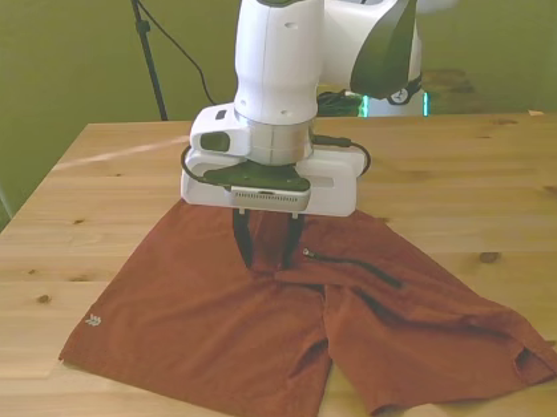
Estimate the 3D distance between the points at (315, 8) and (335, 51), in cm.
7.4
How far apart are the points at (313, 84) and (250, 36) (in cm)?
7.8
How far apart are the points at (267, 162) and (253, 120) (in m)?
0.048
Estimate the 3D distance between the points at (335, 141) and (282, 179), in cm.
7.4
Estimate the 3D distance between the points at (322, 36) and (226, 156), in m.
0.162
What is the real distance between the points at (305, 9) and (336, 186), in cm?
20.2
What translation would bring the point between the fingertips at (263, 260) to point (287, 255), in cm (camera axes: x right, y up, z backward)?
3.2, 1.0, 1.9
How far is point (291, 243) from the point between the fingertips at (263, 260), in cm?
5.4
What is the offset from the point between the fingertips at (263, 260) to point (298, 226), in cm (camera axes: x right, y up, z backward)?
4.6, 5.0, 4.2
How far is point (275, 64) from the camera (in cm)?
48.4
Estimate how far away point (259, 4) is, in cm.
47.0
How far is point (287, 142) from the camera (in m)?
0.530
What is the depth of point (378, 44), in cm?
53.6
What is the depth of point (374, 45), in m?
0.537
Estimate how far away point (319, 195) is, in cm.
58.9
